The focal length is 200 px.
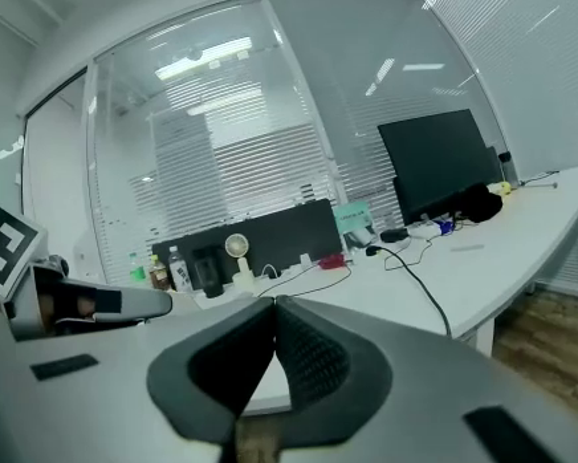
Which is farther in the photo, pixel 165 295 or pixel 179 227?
pixel 179 227

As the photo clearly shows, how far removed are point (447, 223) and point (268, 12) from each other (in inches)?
56.78

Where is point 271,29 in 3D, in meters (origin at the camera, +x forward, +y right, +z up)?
(0.783, -0.077, 1.119)

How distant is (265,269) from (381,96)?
998mm

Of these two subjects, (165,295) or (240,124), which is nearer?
(165,295)

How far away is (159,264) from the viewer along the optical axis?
729 millimetres

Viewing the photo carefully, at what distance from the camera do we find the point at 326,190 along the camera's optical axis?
2.839 ft

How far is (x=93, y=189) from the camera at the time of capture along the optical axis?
78.6cm

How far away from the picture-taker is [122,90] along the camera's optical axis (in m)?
0.77

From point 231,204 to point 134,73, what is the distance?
1046 millimetres

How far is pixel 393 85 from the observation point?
82.9 centimetres

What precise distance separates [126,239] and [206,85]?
0.91 meters

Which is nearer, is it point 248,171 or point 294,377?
point 294,377

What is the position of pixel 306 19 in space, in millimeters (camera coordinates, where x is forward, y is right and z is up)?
(779, 137, 1212)

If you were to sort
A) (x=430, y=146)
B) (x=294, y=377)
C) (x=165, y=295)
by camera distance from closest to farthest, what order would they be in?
(x=294, y=377)
(x=165, y=295)
(x=430, y=146)

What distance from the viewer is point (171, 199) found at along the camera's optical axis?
0.85 metres

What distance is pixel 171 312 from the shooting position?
169 millimetres

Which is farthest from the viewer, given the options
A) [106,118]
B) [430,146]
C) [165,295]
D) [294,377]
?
[106,118]

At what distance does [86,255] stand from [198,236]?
70.7cm

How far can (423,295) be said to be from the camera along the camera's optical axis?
0.37 meters

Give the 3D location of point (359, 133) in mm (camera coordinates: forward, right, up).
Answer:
(838, 338, 444)

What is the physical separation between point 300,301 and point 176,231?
92.0 cm

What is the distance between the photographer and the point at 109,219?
831mm
